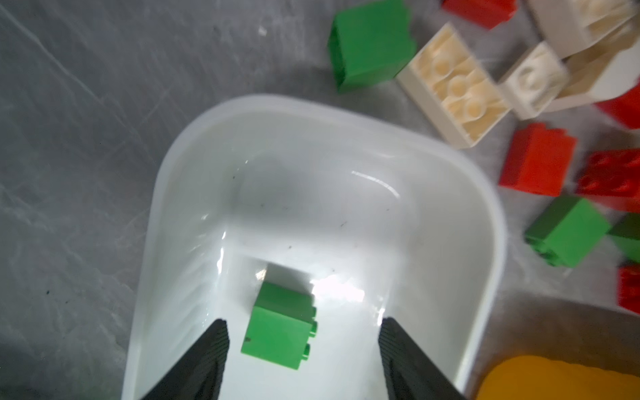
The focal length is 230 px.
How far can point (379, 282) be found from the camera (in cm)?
16.7

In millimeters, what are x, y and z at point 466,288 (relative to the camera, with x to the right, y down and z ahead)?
(71, 41, 114)

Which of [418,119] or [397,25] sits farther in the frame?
[418,119]

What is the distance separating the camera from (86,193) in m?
0.147

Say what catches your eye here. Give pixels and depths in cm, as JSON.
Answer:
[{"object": "green lego", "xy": [279, 331], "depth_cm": 13.3}]

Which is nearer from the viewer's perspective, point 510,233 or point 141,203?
point 141,203

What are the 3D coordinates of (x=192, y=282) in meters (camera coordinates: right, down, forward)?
(-0.083, 0.050, 0.142)

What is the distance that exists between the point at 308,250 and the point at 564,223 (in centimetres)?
18.0

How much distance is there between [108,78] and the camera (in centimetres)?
14.2

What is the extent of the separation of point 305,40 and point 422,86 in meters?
0.081

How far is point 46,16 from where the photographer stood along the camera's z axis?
0.444 feet

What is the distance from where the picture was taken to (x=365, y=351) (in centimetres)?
17.2

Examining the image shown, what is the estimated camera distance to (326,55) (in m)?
0.153

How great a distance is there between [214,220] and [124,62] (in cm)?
11.4

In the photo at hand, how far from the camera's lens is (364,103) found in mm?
158

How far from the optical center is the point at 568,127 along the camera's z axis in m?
0.174

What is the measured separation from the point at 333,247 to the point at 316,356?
0.262 ft
